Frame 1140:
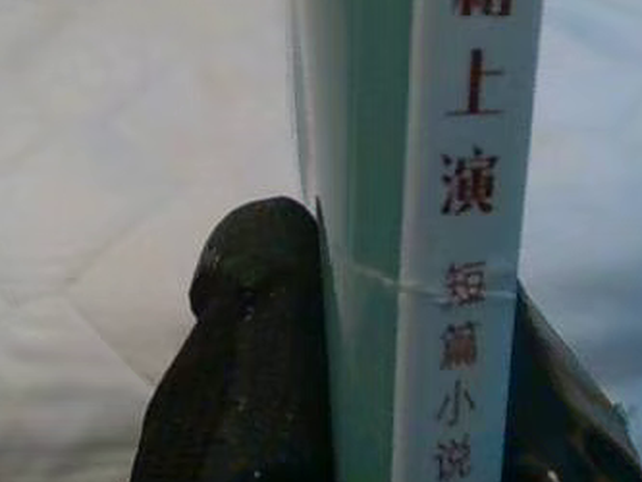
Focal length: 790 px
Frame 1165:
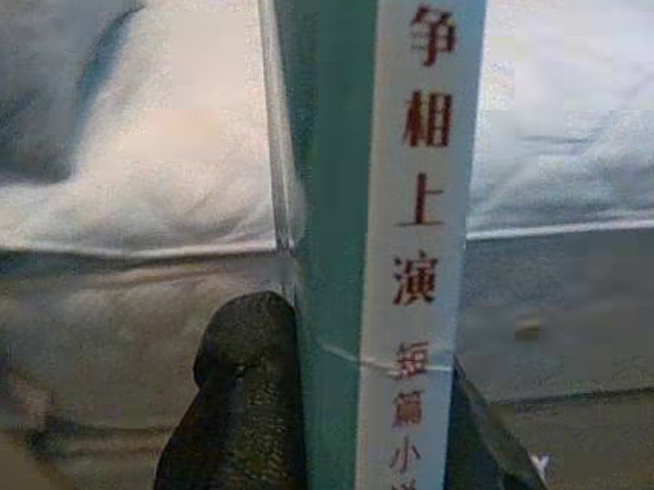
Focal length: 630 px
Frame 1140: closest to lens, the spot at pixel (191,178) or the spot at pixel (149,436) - The spot at pixel (149,436)
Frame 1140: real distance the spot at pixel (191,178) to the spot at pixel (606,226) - 0.21m
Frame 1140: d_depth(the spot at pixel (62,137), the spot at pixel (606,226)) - 0.13m
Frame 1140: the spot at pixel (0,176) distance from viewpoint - 0.47m
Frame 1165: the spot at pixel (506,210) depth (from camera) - 0.52m
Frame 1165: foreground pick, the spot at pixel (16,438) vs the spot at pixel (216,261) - The spot at pixel (216,261)
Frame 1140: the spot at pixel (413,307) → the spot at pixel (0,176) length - 0.47m
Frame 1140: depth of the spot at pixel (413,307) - 0.06m
